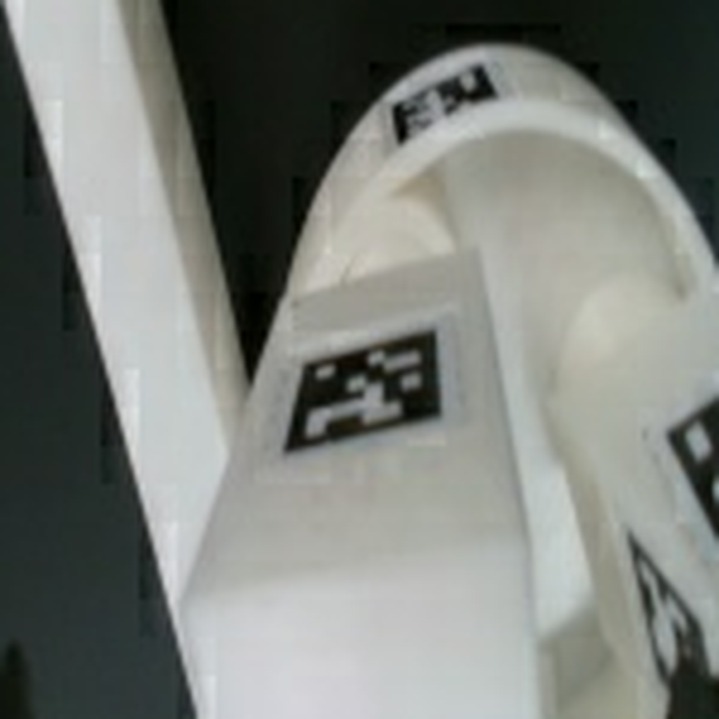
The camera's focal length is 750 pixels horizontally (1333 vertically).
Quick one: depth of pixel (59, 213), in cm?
about 17.6 centimetres

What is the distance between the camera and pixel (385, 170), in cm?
about 14.7 centimetres

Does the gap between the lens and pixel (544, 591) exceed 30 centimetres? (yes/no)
no

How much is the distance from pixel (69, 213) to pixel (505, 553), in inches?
about 4.1 inches

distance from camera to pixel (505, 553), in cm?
about 7.3 centimetres

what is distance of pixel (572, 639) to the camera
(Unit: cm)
about 19.7 centimetres

